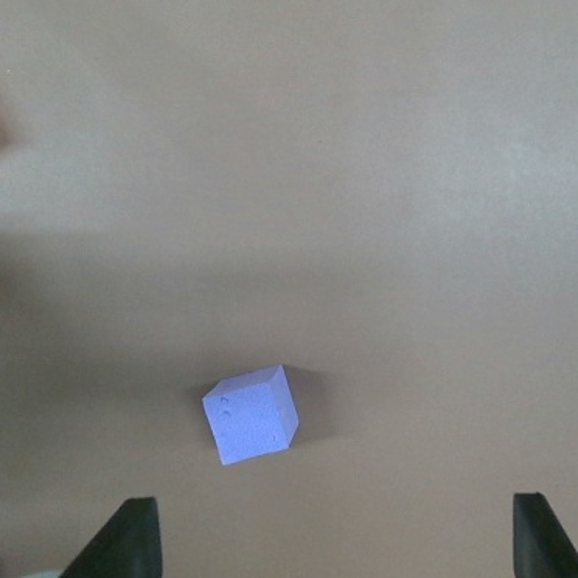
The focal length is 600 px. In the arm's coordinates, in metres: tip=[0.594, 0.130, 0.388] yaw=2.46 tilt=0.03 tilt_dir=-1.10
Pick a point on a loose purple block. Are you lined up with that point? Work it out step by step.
Loose purple block: at (252, 412)
Where the gripper would land: (374, 304)
Gap right in the image ≈ -0.101 m
Gap up in the image ≈ -0.079 m
Image right, in the arm's axes = (cos(yaw), sin(yaw)) = (cos(2.46), sin(2.46)) = (-0.777, 0.630)
Image up, in the arm's axes = (-sin(yaw), cos(yaw)) = (-0.630, -0.777)
Move = gap right × image right + gap up × image up = -0.101 × (-0.777, 0.630) + (-0.079) × (-0.630, -0.777) = (0.128, -0.002) m
Goal = tip + move = (0.594, 0.130) + (0.128, -0.002) = (0.722, 0.128) m
Distance to move = √(0.128² + (-0.002)²) = 0.128 m
Lined up (within 0.02 m)? 0.128 ≥ 0.02, so no
